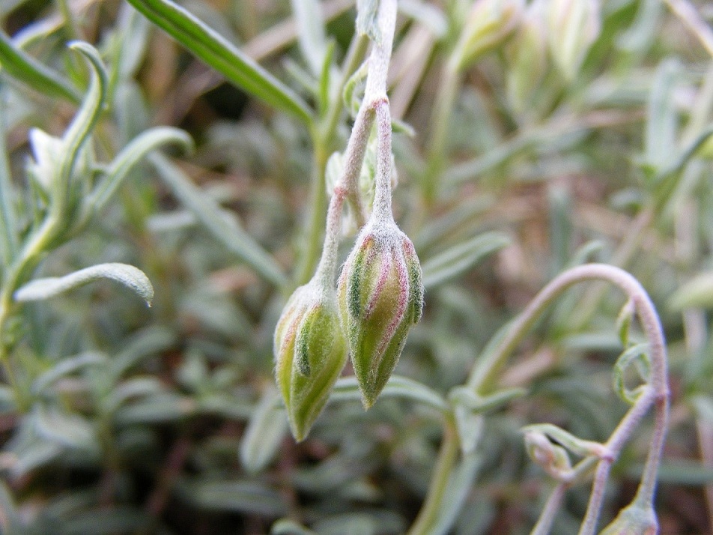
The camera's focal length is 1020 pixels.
[request] How much distance separates the camera from the curled leaf at pixel [88, 277], in cm?
[reply] 5.7cm
[request] Say which is nearer to the lens: pixel [103, 375] or the narrow lance-shaped leaf at pixel [80, 124].
[reply] the narrow lance-shaped leaf at pixel [80, 124]
[request] From where this photo was taken, how far away is the flower bud at pixel [378, 303], in cm?
[reply] 5.3cm
